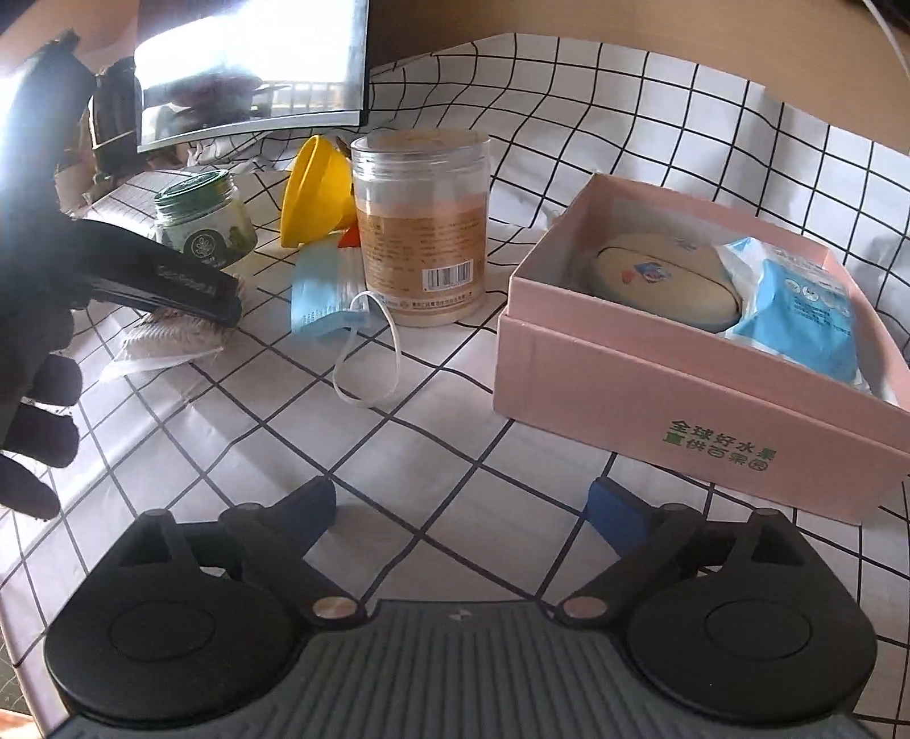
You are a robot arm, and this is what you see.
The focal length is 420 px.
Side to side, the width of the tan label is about 6.4 centimeters.
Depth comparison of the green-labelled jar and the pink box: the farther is the green-labelled jar.
